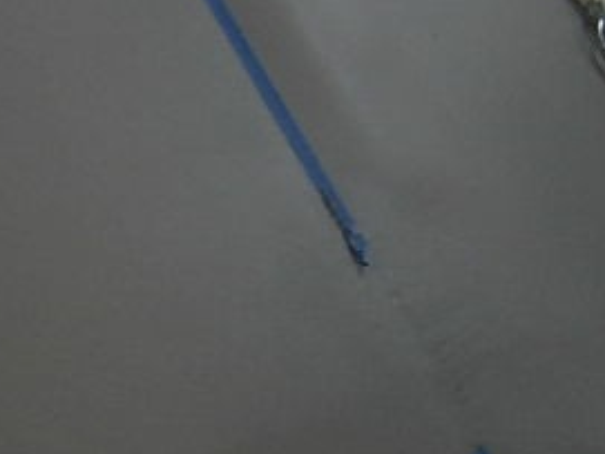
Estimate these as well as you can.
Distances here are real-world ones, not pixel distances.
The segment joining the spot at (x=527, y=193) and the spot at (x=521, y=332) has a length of 9cm.
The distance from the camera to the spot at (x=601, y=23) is 67cm.
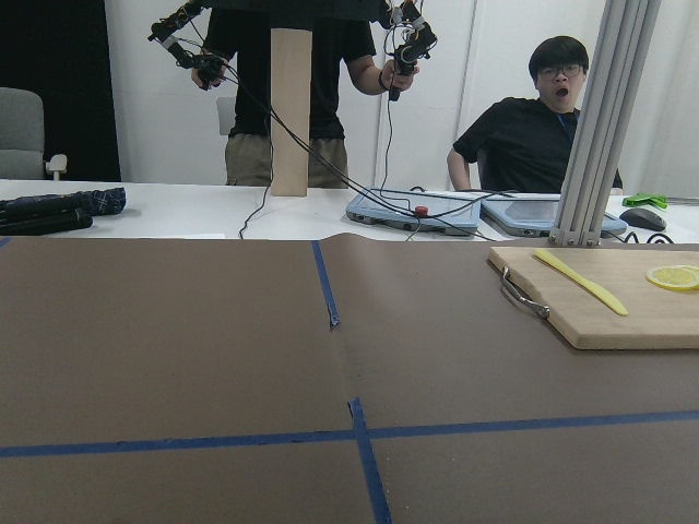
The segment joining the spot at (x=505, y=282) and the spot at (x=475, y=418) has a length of 25cm.
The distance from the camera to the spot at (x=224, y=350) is 46cm.
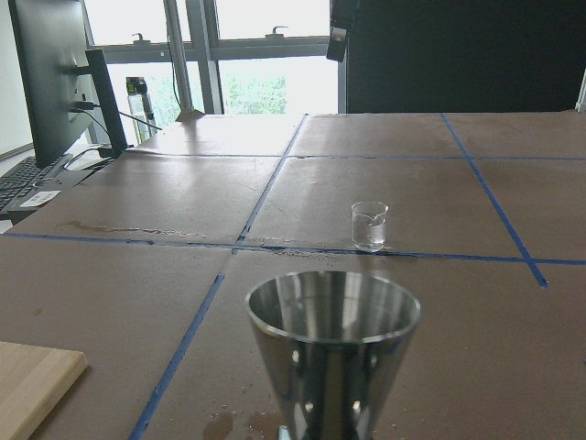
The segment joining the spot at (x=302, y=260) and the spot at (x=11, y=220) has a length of 66cm.
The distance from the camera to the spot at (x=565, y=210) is 68cm.
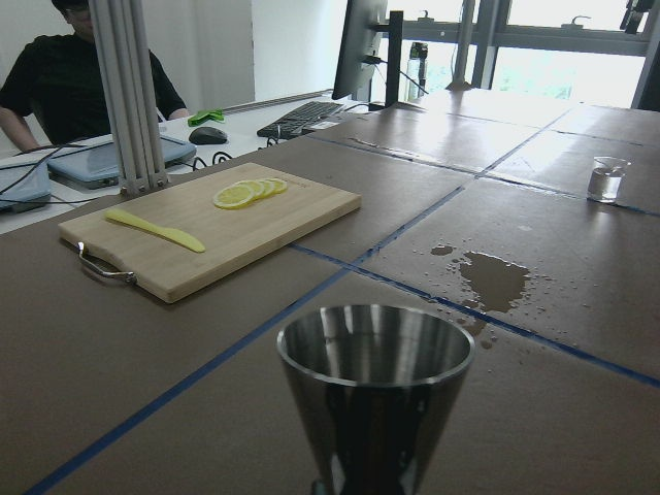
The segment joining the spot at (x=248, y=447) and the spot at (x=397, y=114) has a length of 99cm.
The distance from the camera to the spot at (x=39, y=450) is 34cm.
